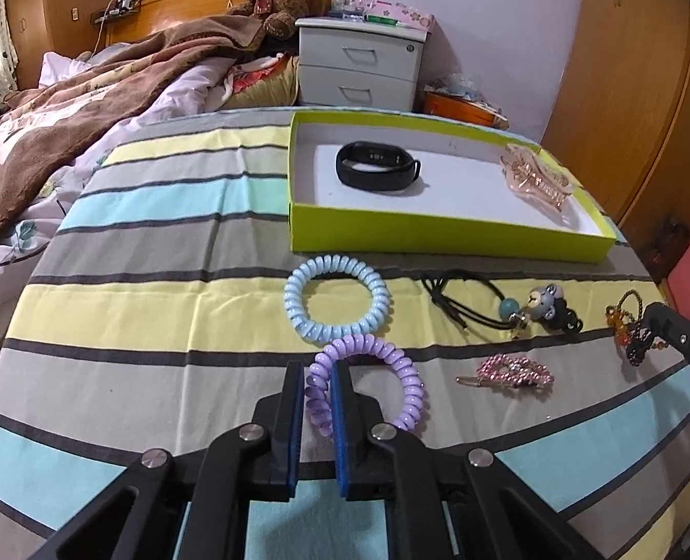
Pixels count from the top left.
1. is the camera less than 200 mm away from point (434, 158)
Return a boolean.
False
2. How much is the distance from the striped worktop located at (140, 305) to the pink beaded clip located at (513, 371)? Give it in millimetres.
Approx. 200 mm
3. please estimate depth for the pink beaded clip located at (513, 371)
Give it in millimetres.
Approx. 140 mm
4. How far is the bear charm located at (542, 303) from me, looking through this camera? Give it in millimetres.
Approx. 164 mm
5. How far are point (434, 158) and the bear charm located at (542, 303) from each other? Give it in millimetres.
Approx. 177 mm
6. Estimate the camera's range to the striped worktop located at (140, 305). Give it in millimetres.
Approx. 146 mm
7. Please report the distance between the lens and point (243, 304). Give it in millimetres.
Approx. 156 mm
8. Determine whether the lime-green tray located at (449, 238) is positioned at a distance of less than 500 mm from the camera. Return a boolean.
True
